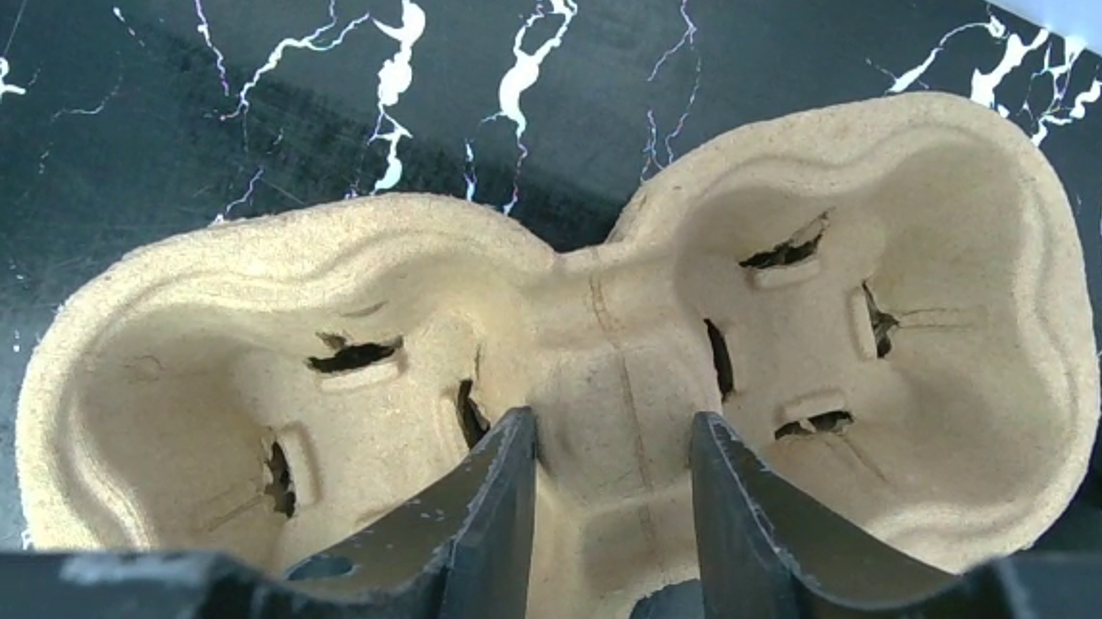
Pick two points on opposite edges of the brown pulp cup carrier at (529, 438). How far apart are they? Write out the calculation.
Actual size ≈ 20.4 cm
Edge pixels: (35, 535), (1090, 330)
Size in pixels = √((1090 - 35)² + (535 - 330)²) = 1075 px
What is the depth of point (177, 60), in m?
0.20
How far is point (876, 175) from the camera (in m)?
0.15
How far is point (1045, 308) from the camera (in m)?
0.16
